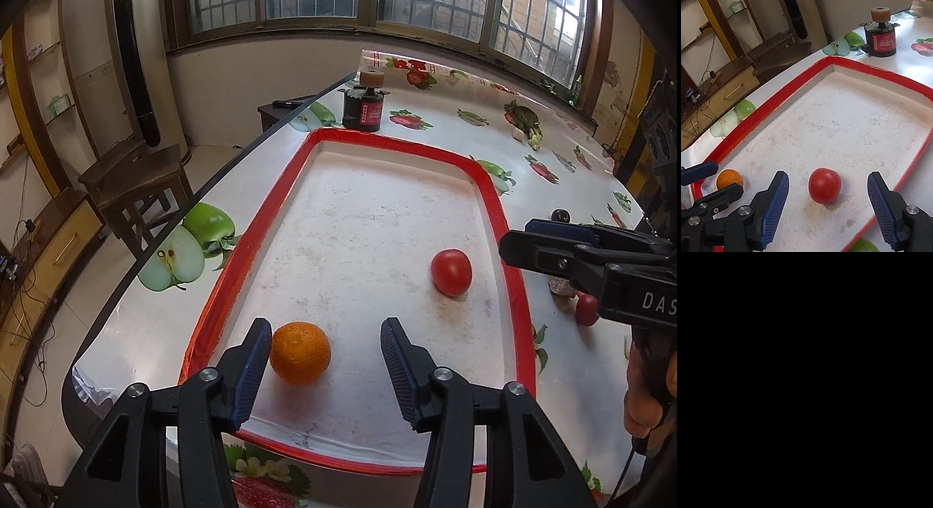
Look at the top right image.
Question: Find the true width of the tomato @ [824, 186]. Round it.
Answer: Best guess: 3 centimeters.

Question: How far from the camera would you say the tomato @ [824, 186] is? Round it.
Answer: 16 centimeters, roughly.

